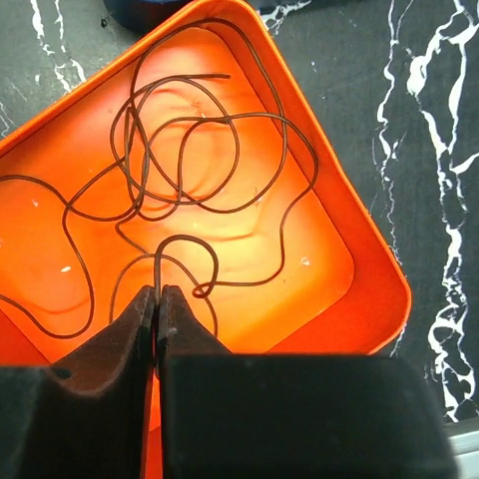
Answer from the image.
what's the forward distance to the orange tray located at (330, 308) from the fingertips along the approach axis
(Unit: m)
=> Approximately 0.058 meters.
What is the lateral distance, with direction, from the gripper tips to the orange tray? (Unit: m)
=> Estimate: 0.102 meters right.
